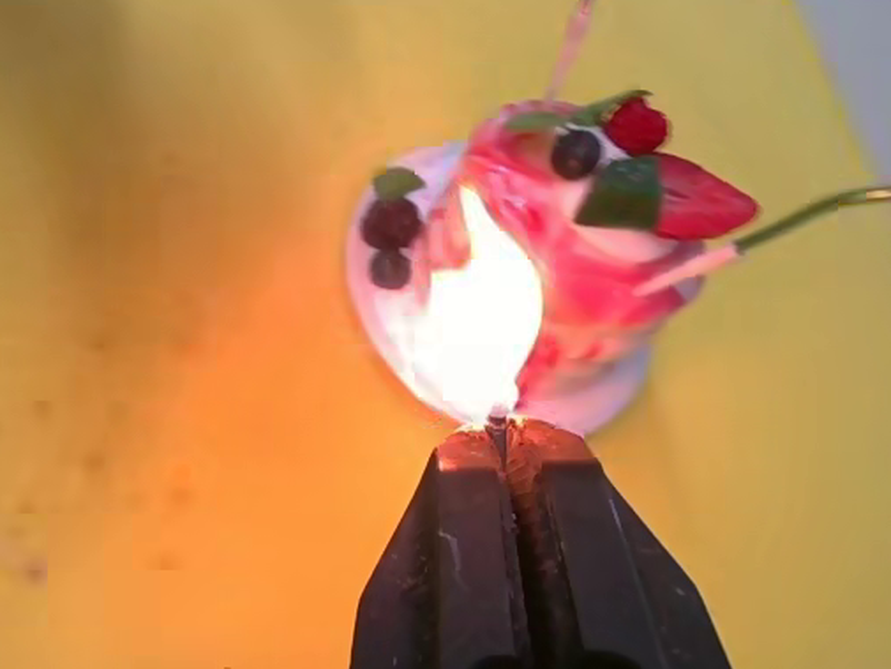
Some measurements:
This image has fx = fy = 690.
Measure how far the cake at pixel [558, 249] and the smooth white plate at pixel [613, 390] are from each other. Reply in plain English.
The estimated distance from the smooth white plate at pixel [613, 390] to the cake at pixel [558, 249] is 68 millimetres.
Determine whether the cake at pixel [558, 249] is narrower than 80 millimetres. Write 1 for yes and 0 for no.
0
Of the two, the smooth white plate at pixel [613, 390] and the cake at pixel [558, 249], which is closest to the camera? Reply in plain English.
Comparing the smooth white plate at pixel [613, 390] and the cake at pixel [558, 249], the smaller distance from the camera belongs to the cake.
